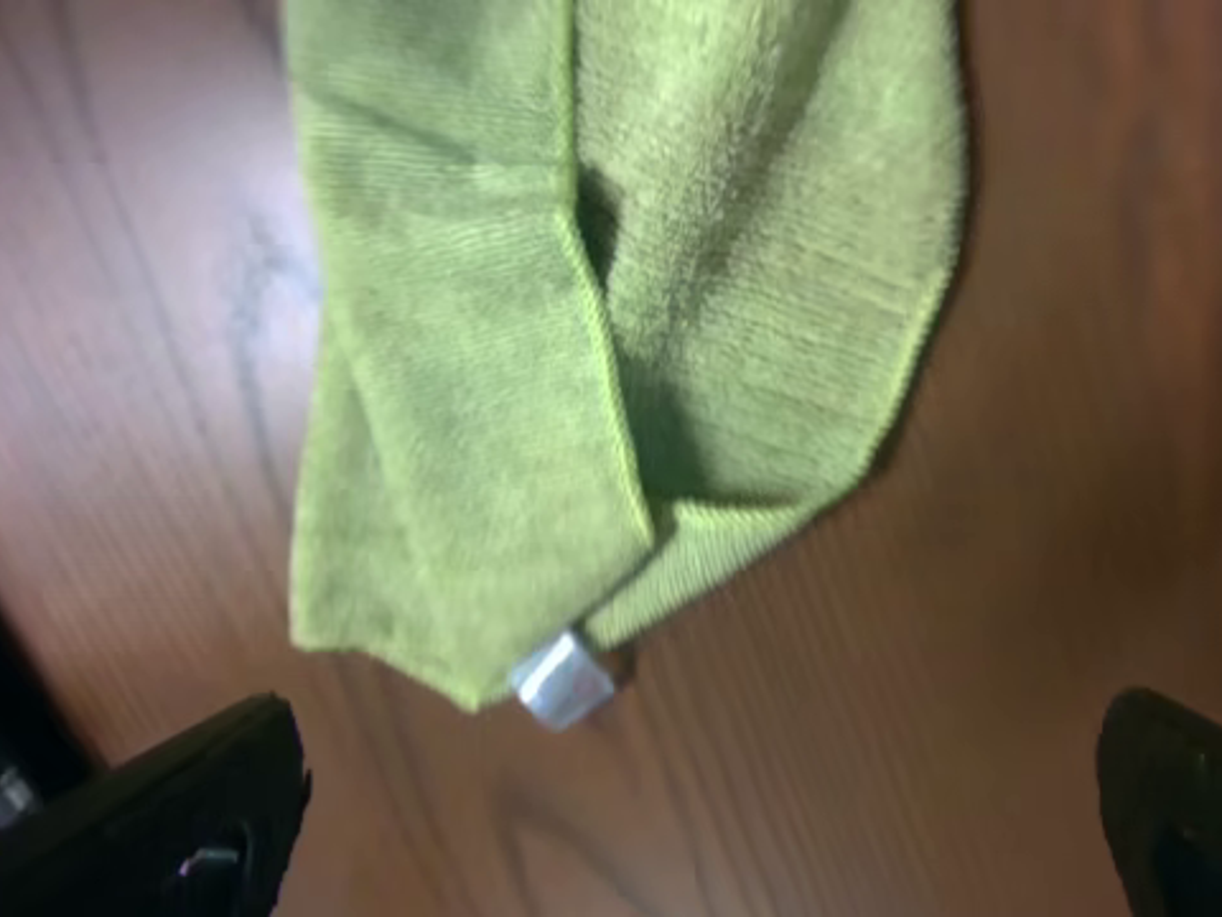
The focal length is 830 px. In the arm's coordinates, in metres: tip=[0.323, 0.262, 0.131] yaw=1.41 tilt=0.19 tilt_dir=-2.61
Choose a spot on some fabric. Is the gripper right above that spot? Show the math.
Fabric: at (640, 187)
Spot straight below the gripper: (753, 439)
Gap right in the image ≈ -0.031 m
Gap up in the image ≈ 0.067 m
Image right, in the arm's axes = (cos(yaw), sin(yaw)) = (cos(1.41), sin(1.41)) = (0.160, 0.987)
Image up, in the arm's axes = (-sin(yaw), cos(yaw)) = (-0.987, 0.160)
Move = gap right · image right + gap up · image up = -0.031 · (0.160, 0.987) + 0.067 · (-0.987, 0.160) = (-0.071, -0.020) m
New position = tip + move = (0.323, 0.262) + (-0.071, -0.020) = (0.252, 0.242) m
Length of the move = √((-0.071)² + (-0.020)²) = 0.074 m
Lined up (within 0.02 m)? 0.074 ≥ 0.02, so no
